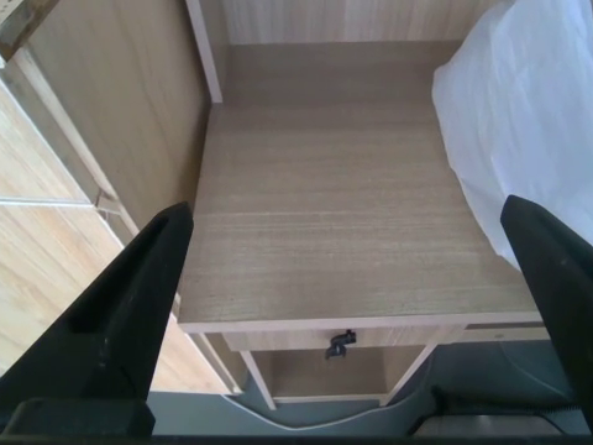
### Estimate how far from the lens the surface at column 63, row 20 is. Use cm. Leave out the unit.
27.0

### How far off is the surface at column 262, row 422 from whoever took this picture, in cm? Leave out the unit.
93.2

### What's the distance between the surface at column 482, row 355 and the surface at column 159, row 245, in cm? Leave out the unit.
111.4

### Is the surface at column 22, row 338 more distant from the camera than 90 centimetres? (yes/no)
No.

